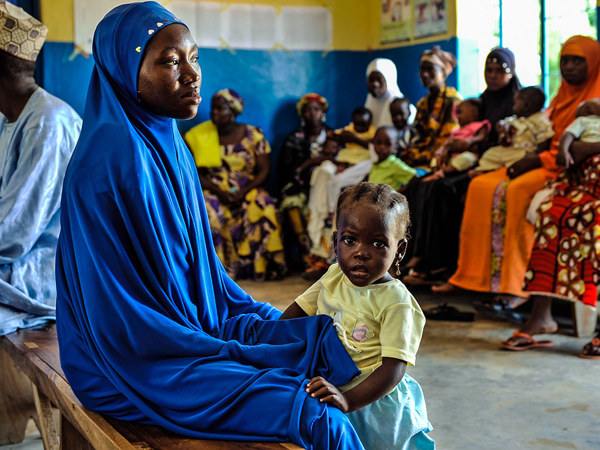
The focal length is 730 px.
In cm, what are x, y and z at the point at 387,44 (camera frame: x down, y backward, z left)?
(-198, -796, -96)

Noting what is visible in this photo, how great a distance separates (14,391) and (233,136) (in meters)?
4.81

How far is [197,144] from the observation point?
743 cm

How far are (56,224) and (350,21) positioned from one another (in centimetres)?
592

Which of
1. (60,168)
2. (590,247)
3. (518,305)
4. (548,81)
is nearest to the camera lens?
(60,168)

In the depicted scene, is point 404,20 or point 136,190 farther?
point 404,20

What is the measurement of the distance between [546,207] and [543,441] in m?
1.88

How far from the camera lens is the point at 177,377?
1.69 meters

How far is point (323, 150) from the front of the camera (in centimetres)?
747

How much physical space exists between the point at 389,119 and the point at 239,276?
2101mm

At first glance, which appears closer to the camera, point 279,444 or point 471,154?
point 279,444

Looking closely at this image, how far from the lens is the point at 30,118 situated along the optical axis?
2959mm

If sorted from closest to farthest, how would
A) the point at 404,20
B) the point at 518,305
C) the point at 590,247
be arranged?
the point at 590,247 → the point at 518,305 → the point at 404,20

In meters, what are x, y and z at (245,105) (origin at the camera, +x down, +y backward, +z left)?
(-1.31, -8.06, 0.60)

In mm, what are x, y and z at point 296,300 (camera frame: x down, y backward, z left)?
(202, -1948, 9)

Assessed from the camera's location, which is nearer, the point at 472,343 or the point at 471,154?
the point at 472,343

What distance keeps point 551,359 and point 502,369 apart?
1.16ft

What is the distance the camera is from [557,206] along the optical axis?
4.29 metres

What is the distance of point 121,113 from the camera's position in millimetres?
1814

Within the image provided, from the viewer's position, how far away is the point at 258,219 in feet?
23.5

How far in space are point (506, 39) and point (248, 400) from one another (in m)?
6.09

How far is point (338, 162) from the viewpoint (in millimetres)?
6999

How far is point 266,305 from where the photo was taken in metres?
2.13
